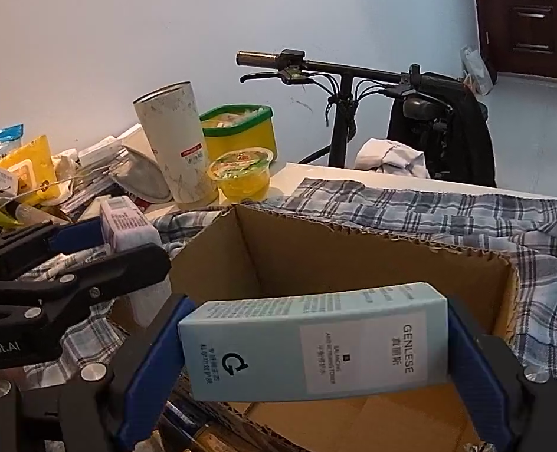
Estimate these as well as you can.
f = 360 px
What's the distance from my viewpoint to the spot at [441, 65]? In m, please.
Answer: The camera is 2.251 m from the spot at [441, 65].
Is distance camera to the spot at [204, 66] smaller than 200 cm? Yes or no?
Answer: yes
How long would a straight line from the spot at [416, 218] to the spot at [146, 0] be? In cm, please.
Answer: roughly 82.6 cm
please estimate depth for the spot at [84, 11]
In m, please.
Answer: Roughly 0.639 m.
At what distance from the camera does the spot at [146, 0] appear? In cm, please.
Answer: 74.0 cm from the camera.
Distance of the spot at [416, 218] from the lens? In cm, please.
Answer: The camera is 36.8 cm from the spot at [416, 218].
